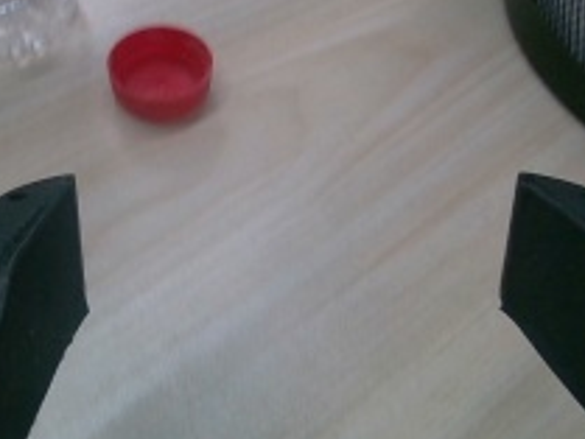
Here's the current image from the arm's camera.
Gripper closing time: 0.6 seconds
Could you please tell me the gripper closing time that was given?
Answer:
0.6 seconds.
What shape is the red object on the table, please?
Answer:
It is round, like a shallow, open cylinder.
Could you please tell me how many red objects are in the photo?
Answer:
Just one.
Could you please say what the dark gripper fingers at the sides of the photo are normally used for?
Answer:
Grasping and holding objects.
Could you estimate how far the cap located at (158, 74) is from the camera (m)? Format: JSON
Answer:
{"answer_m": 0.195}
Depth comparison between the spot at pixel (132, 269) and the spot at pixel (247, 110): which is farther? Format: JSON
Answer:
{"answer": "spot at pixel (247, 110)"}
